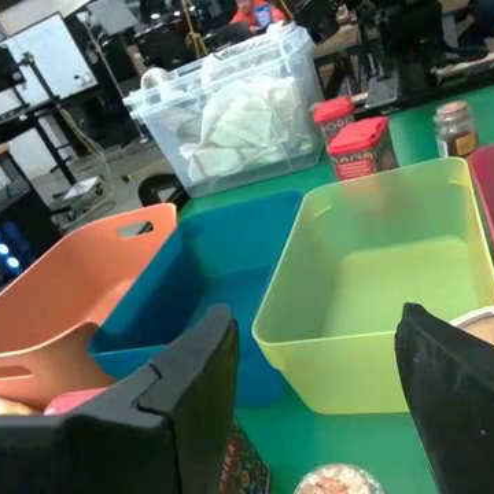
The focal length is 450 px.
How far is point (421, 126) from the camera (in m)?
0.700
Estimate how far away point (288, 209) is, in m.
0.439
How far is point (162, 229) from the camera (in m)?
0.504
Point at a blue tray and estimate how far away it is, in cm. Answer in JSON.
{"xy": [210, 268], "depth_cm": 47.9}
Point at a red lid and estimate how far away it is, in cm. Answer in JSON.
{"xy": [360, 135], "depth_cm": 45.8}
